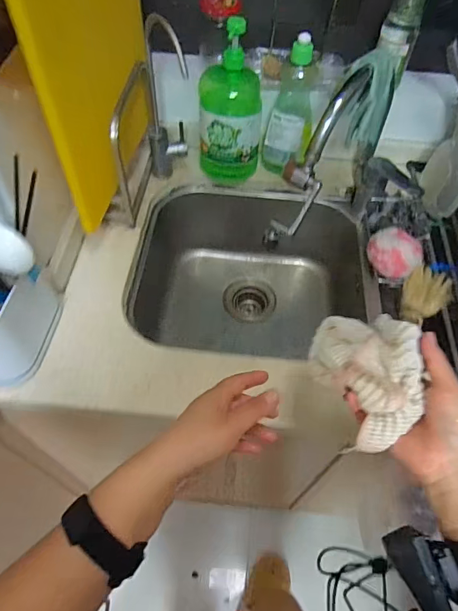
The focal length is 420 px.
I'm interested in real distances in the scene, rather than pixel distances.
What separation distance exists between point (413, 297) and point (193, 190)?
459mm

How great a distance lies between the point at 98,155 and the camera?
1.942 ft

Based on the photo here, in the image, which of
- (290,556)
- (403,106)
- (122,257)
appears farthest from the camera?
(290,556)

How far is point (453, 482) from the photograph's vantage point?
0.332 meters

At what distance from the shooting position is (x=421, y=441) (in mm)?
359

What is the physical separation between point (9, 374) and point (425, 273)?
644 mm

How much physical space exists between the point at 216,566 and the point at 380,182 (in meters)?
1.083

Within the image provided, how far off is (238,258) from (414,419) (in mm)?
687

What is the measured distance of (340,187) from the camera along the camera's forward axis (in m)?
0.839

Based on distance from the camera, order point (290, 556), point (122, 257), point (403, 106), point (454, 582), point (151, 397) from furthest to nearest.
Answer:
point (290, 556), point (403, 106), point (122, 257), point (151, 397), point (454, 582)

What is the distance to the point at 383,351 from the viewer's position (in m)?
0.389

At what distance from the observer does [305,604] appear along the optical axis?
1099 millimetres

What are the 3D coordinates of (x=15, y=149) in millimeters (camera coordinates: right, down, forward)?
(-275, -201, 541)

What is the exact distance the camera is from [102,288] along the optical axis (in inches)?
26.69

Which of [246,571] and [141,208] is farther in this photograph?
[246,571]

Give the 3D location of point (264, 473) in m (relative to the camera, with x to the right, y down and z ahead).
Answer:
(0.106, 0.498, 1.251)

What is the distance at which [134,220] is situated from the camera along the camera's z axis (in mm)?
757

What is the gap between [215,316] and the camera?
3.006ft

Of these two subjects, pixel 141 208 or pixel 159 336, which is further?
pixel 159 336

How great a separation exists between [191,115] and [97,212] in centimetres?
34.2

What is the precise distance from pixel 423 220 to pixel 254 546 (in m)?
1.002

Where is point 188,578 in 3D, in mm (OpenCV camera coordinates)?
(-112, 748, 1155)

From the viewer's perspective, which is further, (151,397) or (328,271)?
(328,271)
